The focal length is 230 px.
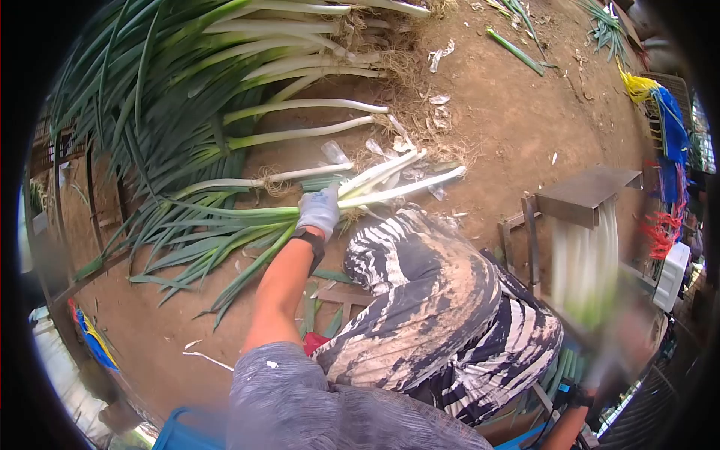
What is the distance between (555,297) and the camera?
40.9cm

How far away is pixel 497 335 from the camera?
0.942 ft

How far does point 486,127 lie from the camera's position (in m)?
0.54

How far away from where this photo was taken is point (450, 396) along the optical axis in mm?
283

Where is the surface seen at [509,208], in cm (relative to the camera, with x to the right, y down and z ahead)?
(40.3, -6.9, 58.5)

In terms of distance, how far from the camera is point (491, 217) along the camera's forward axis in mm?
592

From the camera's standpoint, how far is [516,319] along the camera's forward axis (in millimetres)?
281

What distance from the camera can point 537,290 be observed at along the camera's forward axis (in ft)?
1.45

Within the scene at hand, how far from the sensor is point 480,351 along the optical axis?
29.2cm

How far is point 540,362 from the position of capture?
0.695 ft
